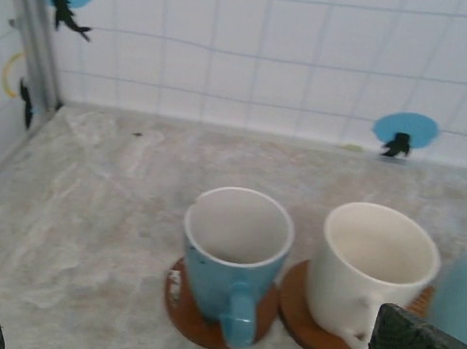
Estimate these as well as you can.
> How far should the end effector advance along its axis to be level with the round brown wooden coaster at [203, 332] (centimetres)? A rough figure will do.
Still 17 cm.
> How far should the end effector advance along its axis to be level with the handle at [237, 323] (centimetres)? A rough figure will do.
Still 12 cm.
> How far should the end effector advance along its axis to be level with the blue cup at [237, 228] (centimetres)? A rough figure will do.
Still 22 cm.
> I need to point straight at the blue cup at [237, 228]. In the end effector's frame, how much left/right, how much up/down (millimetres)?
In the tool frame, pointing the fingers straight at the blue cup at [237, 228] calls for a shift of 47 mm right and 108 mm down.
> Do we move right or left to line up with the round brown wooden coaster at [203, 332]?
For the round brown wooden coaster at [203, 332], it's right.
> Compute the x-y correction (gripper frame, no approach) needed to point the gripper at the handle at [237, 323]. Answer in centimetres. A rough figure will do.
The sideways and vertical offset from the gripper's axis to the handle at [237, 323] is 4 cm right and 12 cm down.
